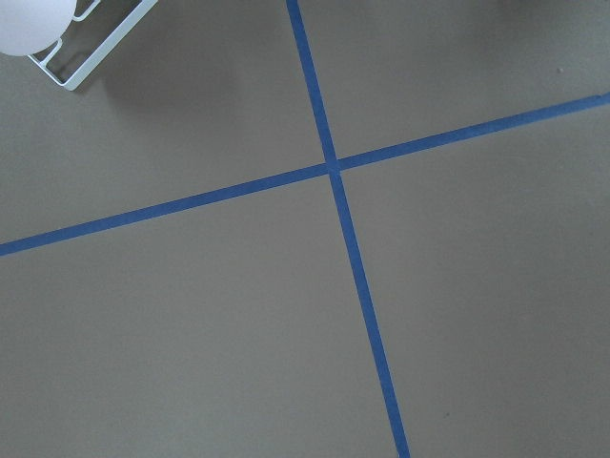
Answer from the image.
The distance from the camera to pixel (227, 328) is 38.0 centimeters.
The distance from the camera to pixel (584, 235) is 37.3 centimeters.
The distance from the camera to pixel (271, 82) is 37.8 centimeters.
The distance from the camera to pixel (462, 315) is 37.6 centimeters.
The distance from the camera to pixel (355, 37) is 37.6 centimeters.
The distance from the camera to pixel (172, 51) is 38.0 centimeters.
